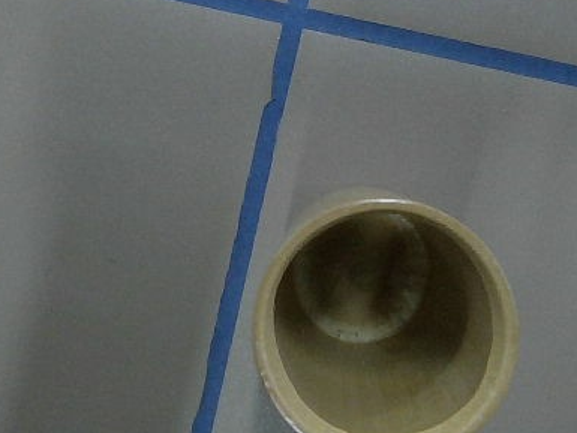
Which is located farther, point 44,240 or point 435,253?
point 44,240

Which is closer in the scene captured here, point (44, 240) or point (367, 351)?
point (367, 351)

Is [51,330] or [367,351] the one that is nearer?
[367,351]

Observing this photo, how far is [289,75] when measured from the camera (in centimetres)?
33.7

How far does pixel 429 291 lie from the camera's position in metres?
0.330

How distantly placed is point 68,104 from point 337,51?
13.6 cm

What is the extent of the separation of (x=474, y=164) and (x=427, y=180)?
24 mm

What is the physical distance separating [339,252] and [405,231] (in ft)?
0.110

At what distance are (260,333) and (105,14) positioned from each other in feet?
0.636

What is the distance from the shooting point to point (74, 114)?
1.124ft

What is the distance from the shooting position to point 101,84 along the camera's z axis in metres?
0.341

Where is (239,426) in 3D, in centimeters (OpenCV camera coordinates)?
(-2.4, 10.4, 35.2)

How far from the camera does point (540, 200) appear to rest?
0.337m

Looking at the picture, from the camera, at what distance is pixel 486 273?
0.718 ft

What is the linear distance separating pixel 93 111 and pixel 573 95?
235 mm

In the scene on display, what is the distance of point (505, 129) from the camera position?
1.099ft

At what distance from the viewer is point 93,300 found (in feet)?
1.147

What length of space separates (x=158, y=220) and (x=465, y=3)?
18.5cm

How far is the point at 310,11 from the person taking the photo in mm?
334

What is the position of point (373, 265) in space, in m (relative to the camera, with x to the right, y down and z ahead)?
(0.041, 0.024, 0.338)

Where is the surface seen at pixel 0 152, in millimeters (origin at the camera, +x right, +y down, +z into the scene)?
(-144, -32, 346)
